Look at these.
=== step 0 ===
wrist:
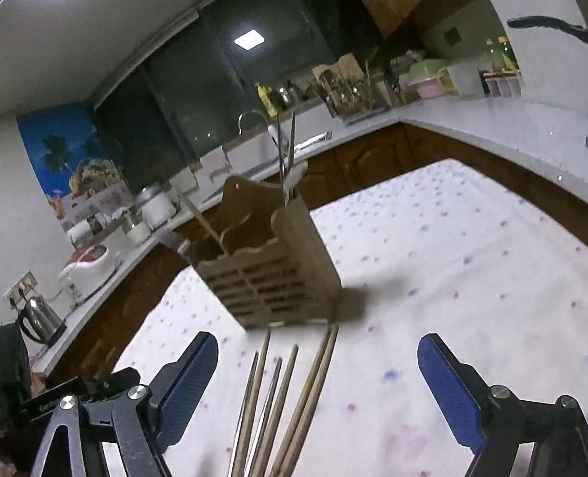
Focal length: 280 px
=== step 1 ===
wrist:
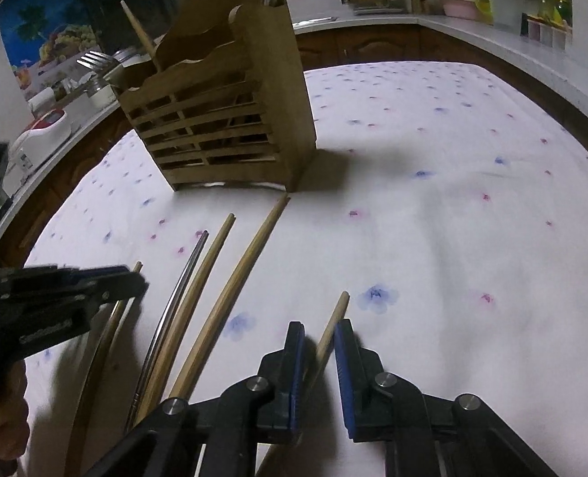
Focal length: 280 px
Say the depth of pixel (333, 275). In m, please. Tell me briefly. Close to 0.144m.
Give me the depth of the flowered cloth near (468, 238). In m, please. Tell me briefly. Estimated at 0.133m.
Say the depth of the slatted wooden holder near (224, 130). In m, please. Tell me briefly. Roughly 0.180m from the viewpoint.
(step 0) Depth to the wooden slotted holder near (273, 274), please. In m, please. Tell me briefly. Depth: 0.283m.
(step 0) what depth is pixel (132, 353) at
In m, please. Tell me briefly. Pixel (132, 353) sits about 0.458m away.
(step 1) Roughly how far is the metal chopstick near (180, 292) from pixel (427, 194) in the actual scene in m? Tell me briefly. approx 0.171m
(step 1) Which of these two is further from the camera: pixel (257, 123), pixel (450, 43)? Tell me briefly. Pixel (450, 43) is further.
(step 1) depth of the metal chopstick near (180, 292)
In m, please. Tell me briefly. About 0.165m from the camera.
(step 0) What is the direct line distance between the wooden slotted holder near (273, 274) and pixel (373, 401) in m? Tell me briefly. That's roughly 0.157m.
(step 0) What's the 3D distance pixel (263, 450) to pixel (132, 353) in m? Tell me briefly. About 0.411m.
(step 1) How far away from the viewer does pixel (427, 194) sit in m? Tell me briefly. I'd say 0.163m.
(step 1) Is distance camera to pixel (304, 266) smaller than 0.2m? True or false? True
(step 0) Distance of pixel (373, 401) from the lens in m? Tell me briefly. Close to 0.186m.
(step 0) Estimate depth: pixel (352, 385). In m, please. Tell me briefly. It's roughly 0.210m from the lens.
